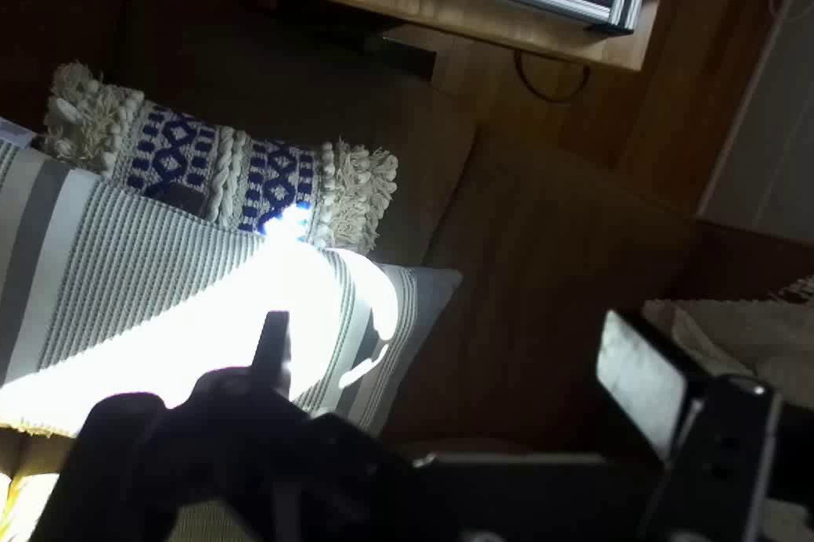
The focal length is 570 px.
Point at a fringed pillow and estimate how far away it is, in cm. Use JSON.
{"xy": [233, 177], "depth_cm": 71.5}
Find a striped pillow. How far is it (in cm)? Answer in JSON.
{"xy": [73, 297], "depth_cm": 56.5}
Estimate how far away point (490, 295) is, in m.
1.02
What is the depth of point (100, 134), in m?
0.67
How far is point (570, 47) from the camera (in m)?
0.65
